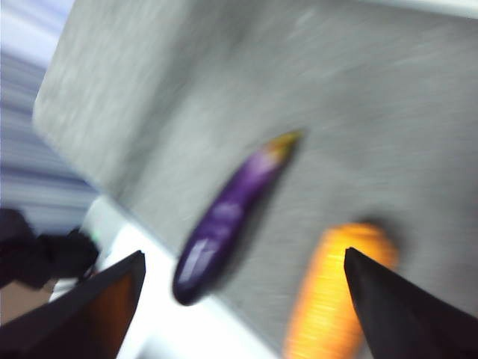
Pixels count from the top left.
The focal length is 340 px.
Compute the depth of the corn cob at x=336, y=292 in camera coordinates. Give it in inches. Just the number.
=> 9
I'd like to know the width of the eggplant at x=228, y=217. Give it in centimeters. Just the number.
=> 4
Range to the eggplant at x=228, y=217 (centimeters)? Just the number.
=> 31
